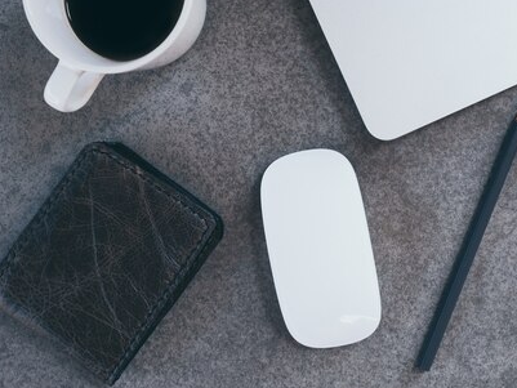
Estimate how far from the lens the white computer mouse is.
Roughly 25.1 in
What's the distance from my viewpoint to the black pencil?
Roughly 25.7 in
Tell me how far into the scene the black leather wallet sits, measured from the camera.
Roughly 25.0 in
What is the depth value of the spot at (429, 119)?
Roughly 25.2 in
